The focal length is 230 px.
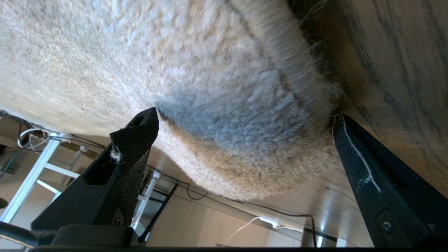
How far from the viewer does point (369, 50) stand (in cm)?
7.8

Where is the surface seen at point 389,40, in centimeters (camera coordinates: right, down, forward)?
(5.4, -2.9, 7.2)

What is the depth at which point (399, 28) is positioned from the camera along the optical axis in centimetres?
6.7

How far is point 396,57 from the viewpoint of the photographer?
0.076 m

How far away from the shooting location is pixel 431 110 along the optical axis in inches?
3.62

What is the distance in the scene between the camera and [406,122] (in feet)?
0.340

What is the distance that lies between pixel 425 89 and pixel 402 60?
0.018 meters

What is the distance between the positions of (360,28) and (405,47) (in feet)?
0.052

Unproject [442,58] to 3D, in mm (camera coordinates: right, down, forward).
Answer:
(69, -23, 71)

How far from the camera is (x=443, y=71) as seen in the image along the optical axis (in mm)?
74

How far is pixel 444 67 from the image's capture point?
7.3cm

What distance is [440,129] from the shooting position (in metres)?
0.100

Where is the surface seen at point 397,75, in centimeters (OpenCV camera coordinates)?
(6.5, -2.0, 8.3)

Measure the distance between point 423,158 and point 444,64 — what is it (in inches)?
3.01

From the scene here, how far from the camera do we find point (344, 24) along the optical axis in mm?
73

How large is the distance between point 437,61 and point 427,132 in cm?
4.9
